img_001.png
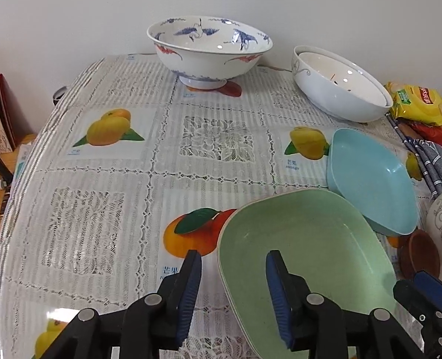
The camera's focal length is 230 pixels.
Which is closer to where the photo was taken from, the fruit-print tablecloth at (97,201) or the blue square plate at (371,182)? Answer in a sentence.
The fruit-print tablecloth sits closer.
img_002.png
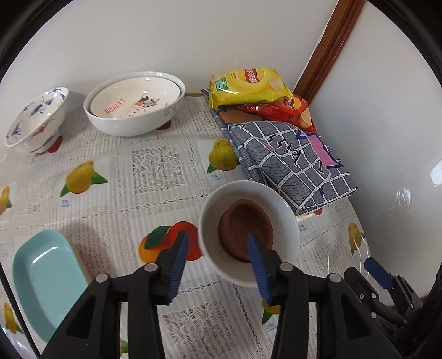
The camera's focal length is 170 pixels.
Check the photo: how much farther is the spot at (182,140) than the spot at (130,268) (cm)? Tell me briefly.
Roughly 11.5 cm.
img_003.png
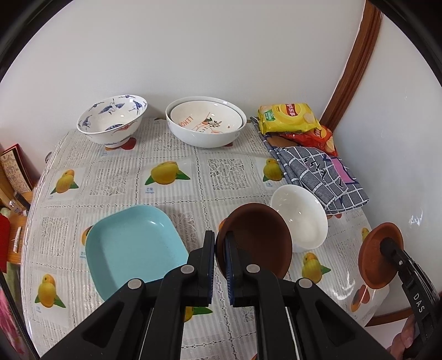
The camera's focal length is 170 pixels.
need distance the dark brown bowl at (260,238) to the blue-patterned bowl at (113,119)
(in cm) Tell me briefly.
Best guess: 45.8 cm.
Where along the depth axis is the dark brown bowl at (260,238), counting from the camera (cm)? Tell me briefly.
Roughly 13.6 cm from the viewpoint.
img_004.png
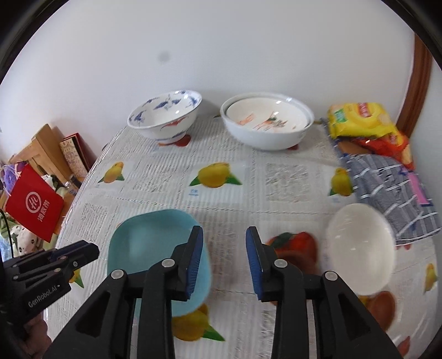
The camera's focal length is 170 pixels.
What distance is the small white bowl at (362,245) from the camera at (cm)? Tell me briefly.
About 19.4 cm.
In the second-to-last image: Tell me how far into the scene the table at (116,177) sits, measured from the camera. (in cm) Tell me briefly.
29.9 cm.
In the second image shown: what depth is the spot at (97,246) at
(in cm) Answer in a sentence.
The depth is 17.0 cm.
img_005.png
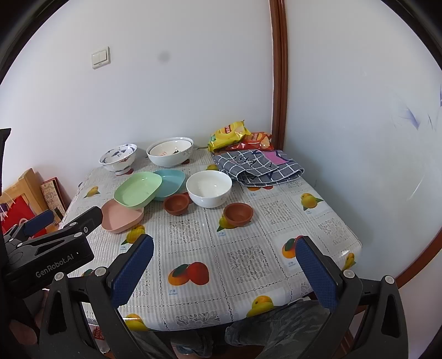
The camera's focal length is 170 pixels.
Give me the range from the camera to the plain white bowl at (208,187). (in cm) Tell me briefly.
Depth: 49.0 cm.
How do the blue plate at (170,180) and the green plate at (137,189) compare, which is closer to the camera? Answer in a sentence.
It's the green plate.
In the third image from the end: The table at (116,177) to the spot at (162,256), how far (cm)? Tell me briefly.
Looks like 18.9 cm.
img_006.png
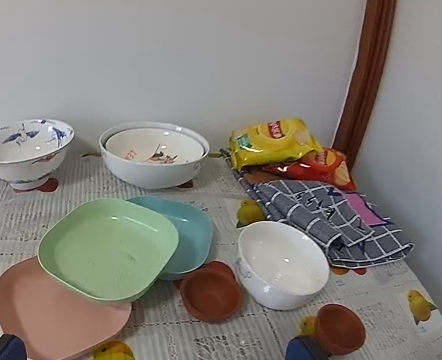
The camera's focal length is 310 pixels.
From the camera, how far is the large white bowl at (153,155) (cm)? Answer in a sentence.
It's roughly 61.2 cm from the lens.
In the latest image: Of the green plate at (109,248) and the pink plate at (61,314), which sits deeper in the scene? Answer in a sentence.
The green plate sits farther back.
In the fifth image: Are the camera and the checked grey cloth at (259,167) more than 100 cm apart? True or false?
false
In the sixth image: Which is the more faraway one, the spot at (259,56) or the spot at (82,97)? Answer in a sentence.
The spot at (259,56) is further away.
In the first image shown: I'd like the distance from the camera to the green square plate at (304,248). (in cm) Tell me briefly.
Estimated at 17.7 cm.
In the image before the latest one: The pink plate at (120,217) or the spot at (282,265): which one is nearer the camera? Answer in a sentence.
The closer one is the spot at (282,265).
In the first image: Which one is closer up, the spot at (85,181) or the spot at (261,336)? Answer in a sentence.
The nearer one is the spot at (261,336).
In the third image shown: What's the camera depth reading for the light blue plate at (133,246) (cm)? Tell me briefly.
Roughly 22.5 cm from the viewpoint.
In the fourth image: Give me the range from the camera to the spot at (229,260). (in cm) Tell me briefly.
About 21.3 cm from the camera.
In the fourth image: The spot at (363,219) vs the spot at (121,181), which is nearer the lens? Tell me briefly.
Going with the spot at (363,219).
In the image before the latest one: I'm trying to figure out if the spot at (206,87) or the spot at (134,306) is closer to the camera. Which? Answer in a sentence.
The spot at (134,306) is in front.
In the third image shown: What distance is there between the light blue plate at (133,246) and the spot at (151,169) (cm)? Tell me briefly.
Around 15.8 cm.
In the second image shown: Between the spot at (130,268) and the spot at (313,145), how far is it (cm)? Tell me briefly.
Looks like 39.8 cm.
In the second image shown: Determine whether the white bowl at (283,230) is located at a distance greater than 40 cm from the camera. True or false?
false
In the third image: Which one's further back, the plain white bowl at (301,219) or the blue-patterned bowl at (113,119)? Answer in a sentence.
I think the blue-patterned bowl.
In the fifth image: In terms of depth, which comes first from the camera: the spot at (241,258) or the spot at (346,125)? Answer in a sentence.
It looks like the spot at (241,258) is nearer.
